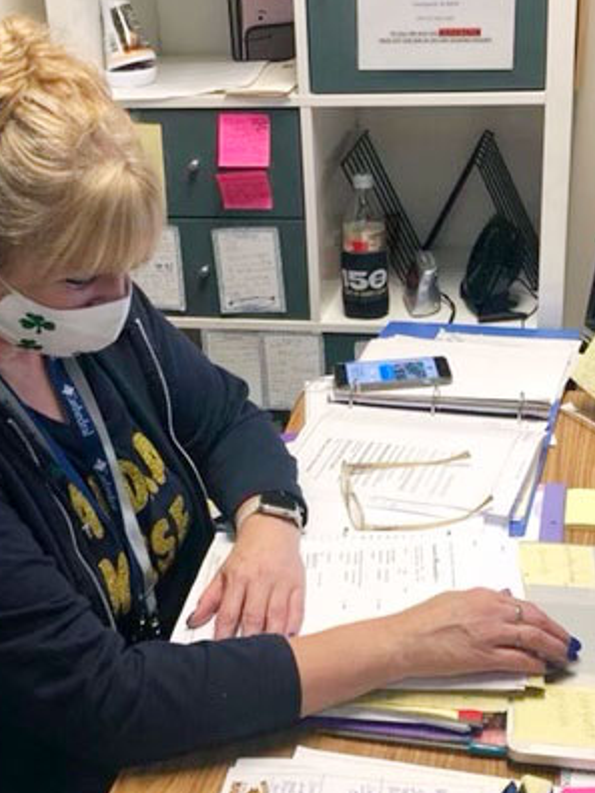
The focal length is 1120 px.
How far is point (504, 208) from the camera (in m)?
2.225
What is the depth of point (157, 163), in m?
1.935
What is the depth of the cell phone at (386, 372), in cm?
152.5
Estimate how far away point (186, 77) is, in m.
2.025
